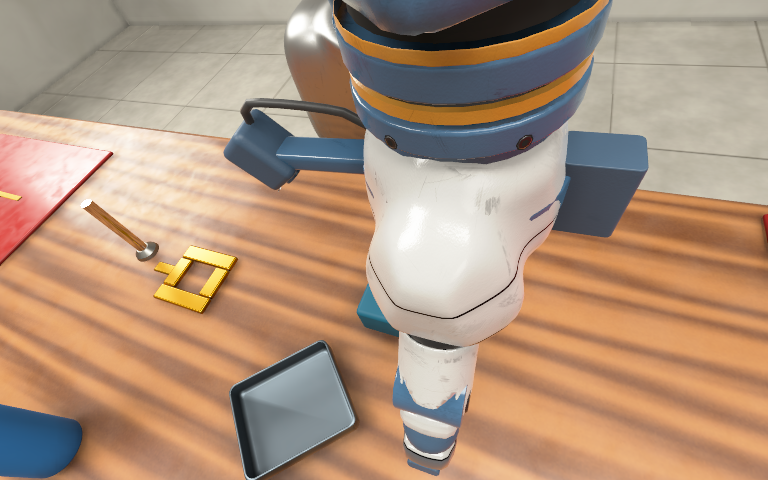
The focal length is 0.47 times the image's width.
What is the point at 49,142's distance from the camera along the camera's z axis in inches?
35.56

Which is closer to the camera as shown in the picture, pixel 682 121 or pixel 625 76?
pixel 682 121

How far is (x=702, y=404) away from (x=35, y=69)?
13.465 ft

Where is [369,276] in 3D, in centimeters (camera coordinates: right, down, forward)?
(-0.5, 1.2, 11.7)

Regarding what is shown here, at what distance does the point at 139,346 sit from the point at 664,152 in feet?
5.983

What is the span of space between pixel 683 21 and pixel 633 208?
7.132 ft

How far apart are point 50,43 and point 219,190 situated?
3441 mm

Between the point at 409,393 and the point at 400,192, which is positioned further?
the point at 409,393

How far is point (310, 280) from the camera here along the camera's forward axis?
54.8 centimetres

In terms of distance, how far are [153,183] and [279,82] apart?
181.1 centimetres

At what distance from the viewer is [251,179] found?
0.702 m

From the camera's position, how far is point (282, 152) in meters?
0.137

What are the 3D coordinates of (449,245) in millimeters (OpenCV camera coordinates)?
(16, 1, 91)

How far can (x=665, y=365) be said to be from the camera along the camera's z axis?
40.3cm

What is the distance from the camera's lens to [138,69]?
2.802 meters

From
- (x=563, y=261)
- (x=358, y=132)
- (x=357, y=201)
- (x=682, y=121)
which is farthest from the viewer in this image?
(x=682, y=121)

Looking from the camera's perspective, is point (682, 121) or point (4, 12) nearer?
point (682, 121)

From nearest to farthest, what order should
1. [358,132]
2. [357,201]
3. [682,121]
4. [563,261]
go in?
[563,261]
[357,201]
[358,132]
[682,121]

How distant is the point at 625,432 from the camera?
1.230 ft

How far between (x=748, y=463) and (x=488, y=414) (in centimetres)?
23.3

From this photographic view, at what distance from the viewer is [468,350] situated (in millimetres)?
125

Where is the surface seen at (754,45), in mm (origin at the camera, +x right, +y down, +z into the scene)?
(1741, -914, 1744)

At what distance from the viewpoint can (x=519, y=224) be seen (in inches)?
3.91
